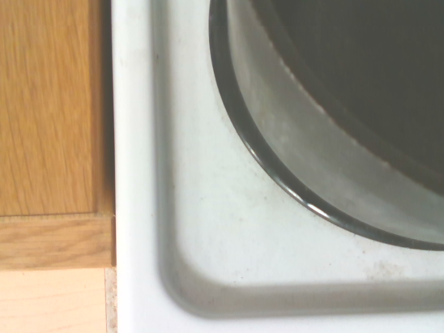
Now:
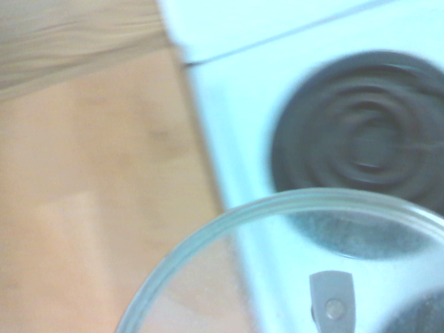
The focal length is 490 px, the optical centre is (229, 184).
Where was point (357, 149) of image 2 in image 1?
out of view
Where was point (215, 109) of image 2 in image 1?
out of view
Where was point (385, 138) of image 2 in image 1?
out of view
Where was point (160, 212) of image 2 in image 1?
out of view
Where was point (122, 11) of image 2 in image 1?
out of view
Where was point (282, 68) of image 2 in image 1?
out of view
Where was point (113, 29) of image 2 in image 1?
out of view
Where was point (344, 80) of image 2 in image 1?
out of view
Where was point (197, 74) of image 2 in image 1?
out of view
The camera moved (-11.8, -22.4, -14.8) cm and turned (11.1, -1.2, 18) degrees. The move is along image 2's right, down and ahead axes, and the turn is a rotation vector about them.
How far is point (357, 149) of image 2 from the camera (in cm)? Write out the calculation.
Same point in image 1: out of view, so can't triangulate
Depth by eye ~ 40.6 cm
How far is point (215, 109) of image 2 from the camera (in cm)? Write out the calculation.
Same point in image 1: out of view, so can't triangulate
Depth by eye ~ 42.9 cm
